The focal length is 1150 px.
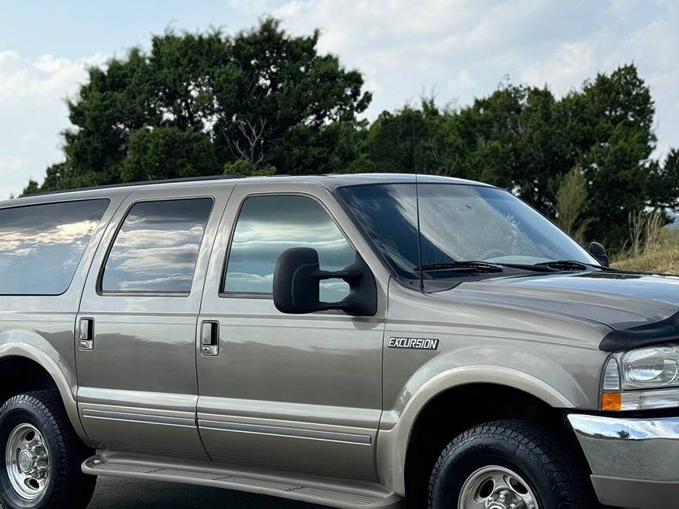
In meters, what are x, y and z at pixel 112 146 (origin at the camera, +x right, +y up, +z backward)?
(-9.78, 4.65, -50.17)

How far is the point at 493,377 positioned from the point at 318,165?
4107 centimetres

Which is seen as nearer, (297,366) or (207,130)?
(297,366)

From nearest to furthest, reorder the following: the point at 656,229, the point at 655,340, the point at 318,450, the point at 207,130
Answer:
the point at 655,340 < the point at 318,450 < the point at 656,229 < the point at 207,130

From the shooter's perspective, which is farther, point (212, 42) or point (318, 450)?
point (212, 42)

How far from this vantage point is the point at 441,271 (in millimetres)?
5829

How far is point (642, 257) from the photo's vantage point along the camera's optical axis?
55.7 feet

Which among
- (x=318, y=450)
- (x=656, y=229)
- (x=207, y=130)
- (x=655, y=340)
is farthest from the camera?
(x=207, y=130)

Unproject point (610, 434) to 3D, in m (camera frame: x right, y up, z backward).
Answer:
(1.14, -0.76, -4.78)

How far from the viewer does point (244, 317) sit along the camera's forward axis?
617cm

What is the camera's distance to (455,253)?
6001 mm

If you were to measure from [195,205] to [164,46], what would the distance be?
150 feet

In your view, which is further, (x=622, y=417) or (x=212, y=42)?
(x=212, y=42)

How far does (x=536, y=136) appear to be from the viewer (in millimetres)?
53764

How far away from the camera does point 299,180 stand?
6.34 metres

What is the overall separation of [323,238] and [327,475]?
1229 mm

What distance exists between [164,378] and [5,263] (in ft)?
6.09

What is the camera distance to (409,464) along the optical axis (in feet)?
18.3

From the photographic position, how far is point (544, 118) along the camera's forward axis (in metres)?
55.7

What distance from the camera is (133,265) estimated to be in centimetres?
694

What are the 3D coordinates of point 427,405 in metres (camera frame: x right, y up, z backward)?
(0.41, -0.71, -5.42)

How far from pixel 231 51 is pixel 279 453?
44.4m

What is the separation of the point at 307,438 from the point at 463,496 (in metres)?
0.94
